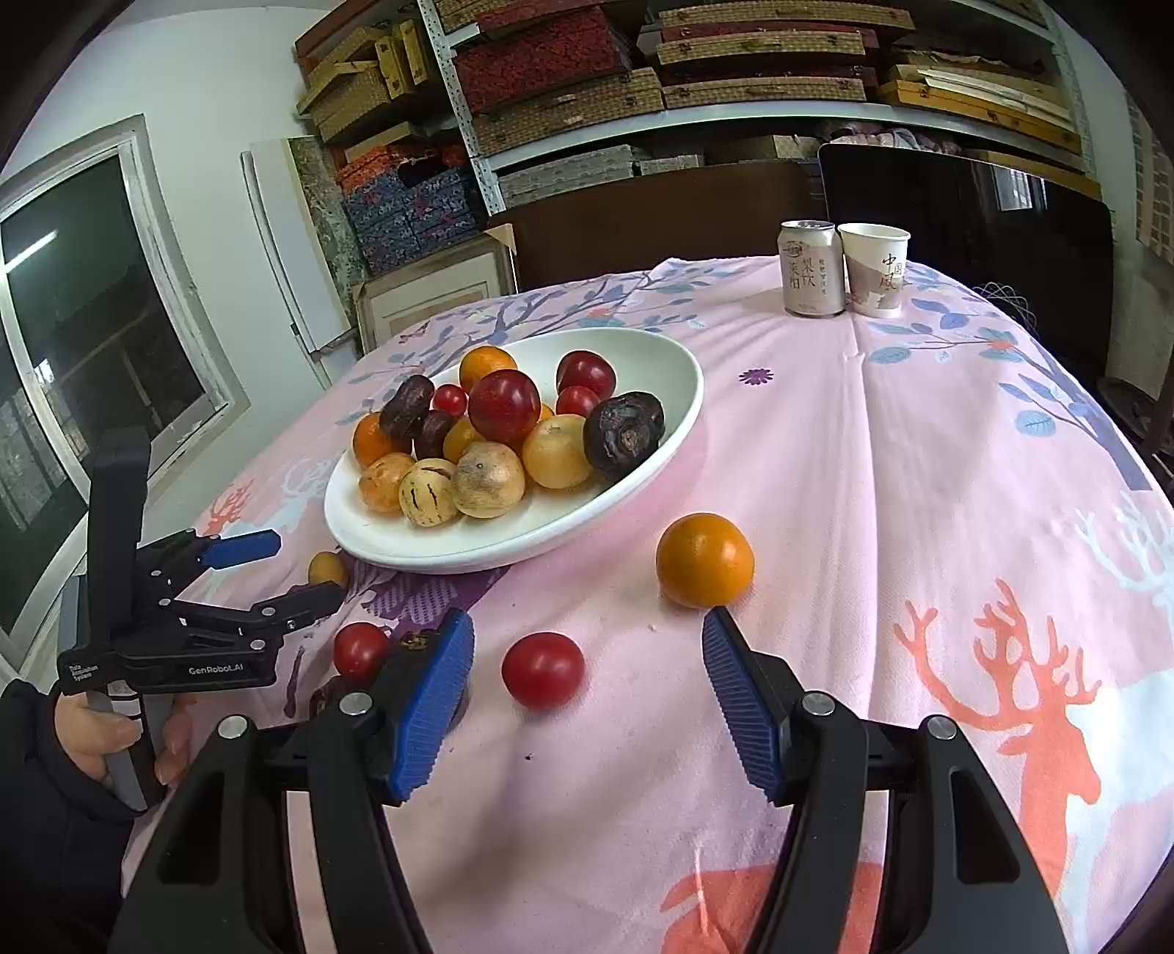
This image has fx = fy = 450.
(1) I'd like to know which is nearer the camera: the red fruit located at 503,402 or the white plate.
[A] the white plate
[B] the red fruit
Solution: B
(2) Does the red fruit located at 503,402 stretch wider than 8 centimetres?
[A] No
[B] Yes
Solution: A
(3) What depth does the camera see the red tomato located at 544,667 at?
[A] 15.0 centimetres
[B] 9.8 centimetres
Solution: A
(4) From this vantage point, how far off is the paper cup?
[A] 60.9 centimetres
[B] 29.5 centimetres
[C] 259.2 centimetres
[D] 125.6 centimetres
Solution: B
